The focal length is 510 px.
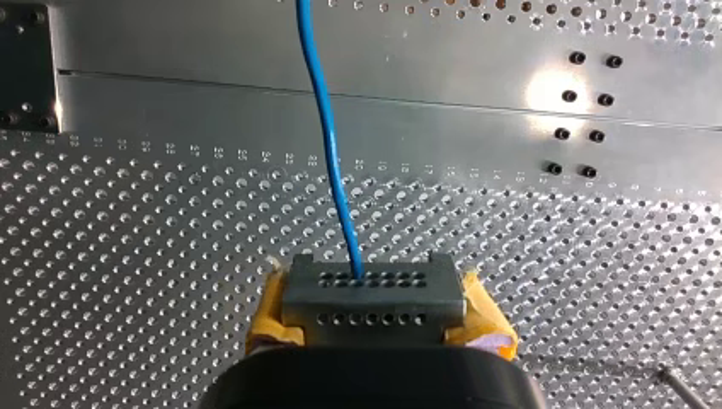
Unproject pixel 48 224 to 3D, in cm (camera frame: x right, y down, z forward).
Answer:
(-27.9, 0.5, 45.6)

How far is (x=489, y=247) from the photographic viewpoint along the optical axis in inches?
18.30

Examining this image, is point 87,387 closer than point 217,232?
No

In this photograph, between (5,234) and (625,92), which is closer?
(625,92)

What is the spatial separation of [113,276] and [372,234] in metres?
0.239

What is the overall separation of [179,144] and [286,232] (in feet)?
0.386

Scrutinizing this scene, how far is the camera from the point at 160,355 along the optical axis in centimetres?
49.5

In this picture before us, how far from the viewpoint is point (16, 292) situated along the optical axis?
0.473 meters

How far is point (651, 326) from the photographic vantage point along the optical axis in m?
0.490

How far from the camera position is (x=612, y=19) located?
0.405m

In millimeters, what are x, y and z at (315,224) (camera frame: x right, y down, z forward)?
(-42, 5, 456)

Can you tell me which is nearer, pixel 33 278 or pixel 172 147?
pixel 172 147

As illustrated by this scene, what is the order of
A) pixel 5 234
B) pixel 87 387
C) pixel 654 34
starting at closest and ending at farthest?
1. pixel 654 34
2. pixel 5 234
3. pixel 87 387

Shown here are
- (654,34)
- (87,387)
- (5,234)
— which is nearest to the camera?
(654,34)

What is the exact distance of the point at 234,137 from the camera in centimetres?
43.2

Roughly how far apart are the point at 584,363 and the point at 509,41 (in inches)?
12.31

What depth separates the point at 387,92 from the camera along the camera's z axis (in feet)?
1.382

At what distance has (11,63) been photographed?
40.9 centimetres

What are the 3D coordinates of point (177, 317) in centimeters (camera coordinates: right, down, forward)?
(-17.4, 9.3, 48.3)

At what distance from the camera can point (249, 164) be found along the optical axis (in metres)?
0.439

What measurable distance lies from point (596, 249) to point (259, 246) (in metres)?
0.304

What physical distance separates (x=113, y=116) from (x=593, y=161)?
0.405 metres

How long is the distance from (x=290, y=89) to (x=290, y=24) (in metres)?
0.049
